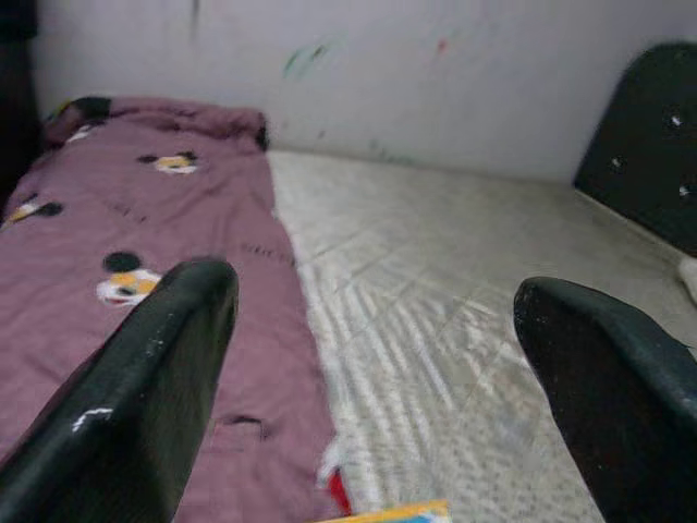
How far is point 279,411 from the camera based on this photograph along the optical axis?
483mm

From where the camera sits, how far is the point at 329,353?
2.062ft

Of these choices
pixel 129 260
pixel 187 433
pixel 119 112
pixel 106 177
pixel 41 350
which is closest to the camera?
pixel 187 433

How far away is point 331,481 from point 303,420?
0.236 feet

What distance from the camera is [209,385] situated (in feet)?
0.286

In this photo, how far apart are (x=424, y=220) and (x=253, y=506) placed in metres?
0.831

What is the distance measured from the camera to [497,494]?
48.9cm

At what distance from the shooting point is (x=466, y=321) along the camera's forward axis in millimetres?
763

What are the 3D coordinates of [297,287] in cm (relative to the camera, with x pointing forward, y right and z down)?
(73.2, -8.6, 4.3)

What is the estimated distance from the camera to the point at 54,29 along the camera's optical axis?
106.6 centimetres

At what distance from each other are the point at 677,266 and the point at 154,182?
53.12 inches

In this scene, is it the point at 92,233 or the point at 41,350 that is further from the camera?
the point at 92,233

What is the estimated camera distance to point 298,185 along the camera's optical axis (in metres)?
1.130

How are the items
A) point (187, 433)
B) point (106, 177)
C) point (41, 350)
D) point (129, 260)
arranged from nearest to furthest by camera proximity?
point (187, 433)
point (41, 350)
point (129, 260)
point (106, 177)

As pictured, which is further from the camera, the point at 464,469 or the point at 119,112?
the point at 119,112

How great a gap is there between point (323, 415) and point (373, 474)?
0.082 metres

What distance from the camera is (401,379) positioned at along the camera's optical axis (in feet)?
2.008

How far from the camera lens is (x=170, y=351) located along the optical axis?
2.62 inches

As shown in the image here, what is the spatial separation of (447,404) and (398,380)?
0.235 feet

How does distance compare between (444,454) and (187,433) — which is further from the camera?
(444,454)

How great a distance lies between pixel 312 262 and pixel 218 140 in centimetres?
54.9

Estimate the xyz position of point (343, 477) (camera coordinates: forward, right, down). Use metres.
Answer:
(0.444, -0.006, 0.218)

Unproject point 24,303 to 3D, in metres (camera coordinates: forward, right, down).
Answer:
(0.557, -0.411, 0.054)
